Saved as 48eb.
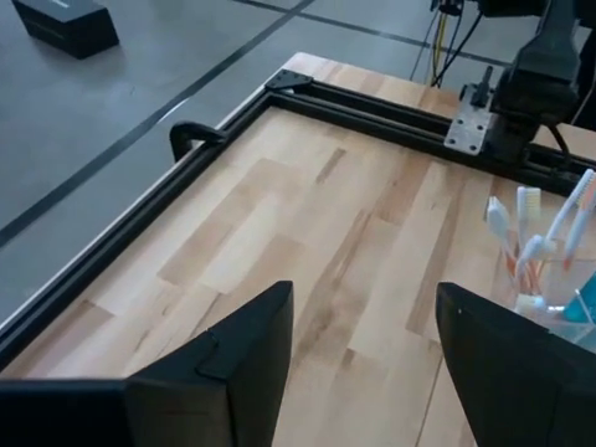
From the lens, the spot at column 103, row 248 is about 17.7 inches away.
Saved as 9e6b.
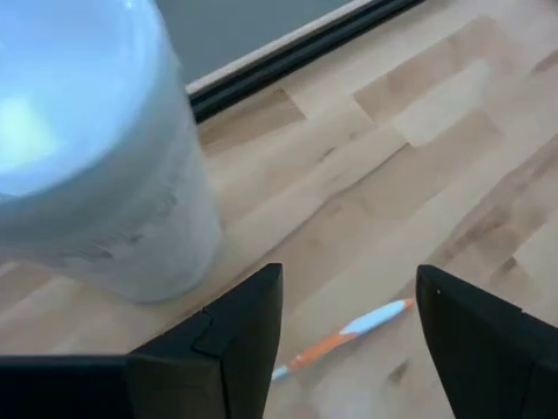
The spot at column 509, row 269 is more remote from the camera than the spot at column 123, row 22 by 7.9 inches.
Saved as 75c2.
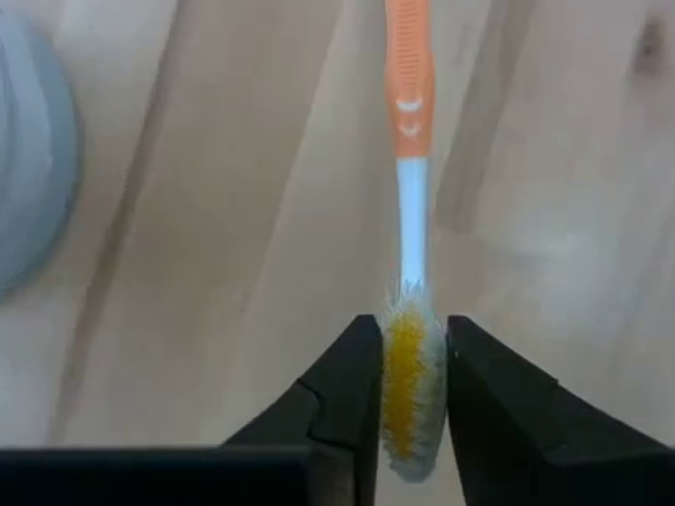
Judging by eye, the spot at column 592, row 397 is 5.6 inches from the camera.
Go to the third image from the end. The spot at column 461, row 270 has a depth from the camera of 17.3 inches.
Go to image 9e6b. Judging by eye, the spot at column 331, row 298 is 12.1 inches from the camera.
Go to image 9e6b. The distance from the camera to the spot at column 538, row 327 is 2.5 inches.
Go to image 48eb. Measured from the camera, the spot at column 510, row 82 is 17.7 inches away.
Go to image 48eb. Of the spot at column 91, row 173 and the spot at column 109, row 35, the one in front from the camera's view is the spot at column 91, row 173.
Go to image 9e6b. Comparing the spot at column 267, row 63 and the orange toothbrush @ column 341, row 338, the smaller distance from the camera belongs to the orange toothbrush @ column 341, row 338.
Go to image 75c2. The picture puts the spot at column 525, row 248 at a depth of 5.8 inches.
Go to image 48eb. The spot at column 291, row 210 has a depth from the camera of 19.8 inches.
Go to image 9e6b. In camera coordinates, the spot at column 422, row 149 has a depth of 14.2 inches.
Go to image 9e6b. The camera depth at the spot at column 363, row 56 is 15.5 inches.
